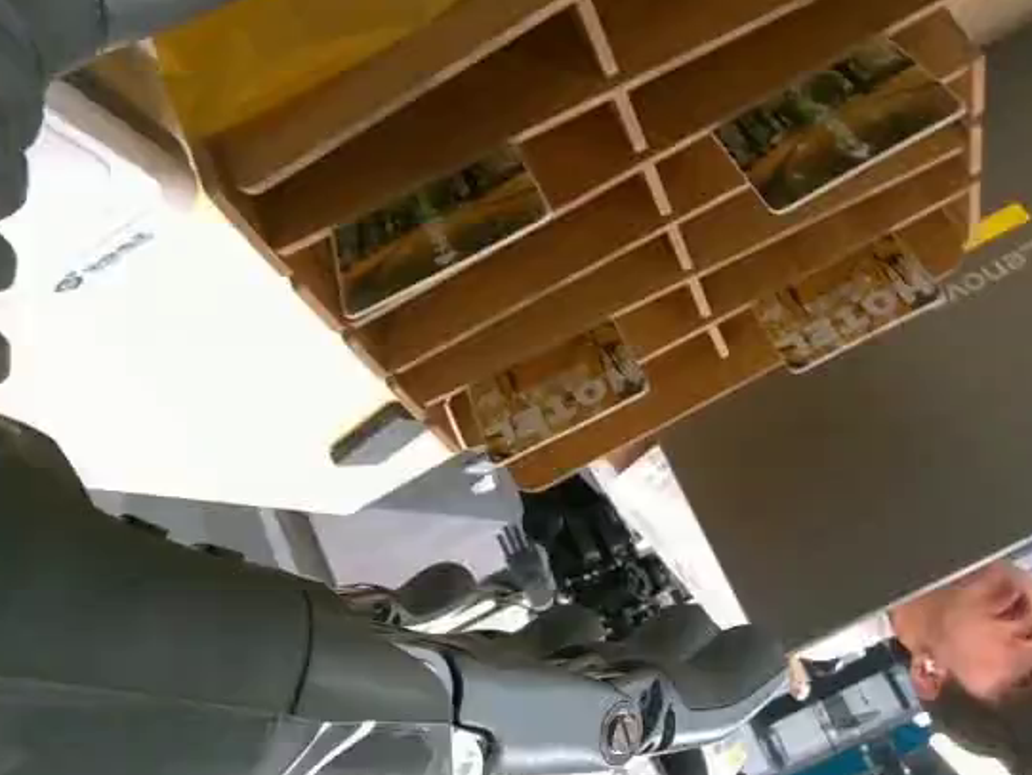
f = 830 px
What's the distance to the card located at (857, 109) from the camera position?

21.7 cm

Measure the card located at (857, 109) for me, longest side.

5.3 cm

